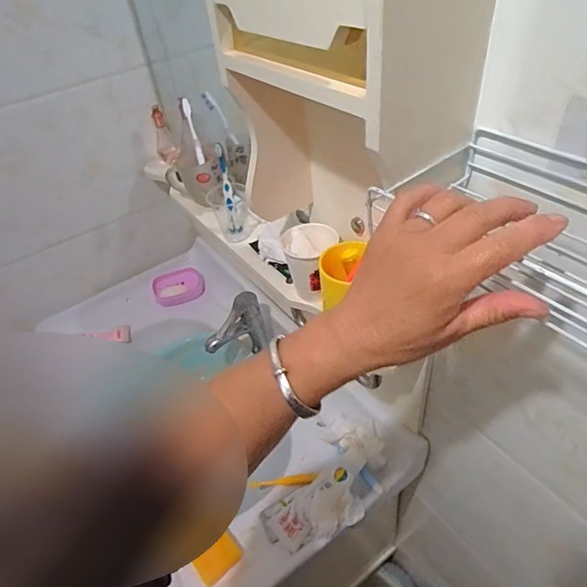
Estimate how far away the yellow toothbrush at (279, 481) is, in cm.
74.6
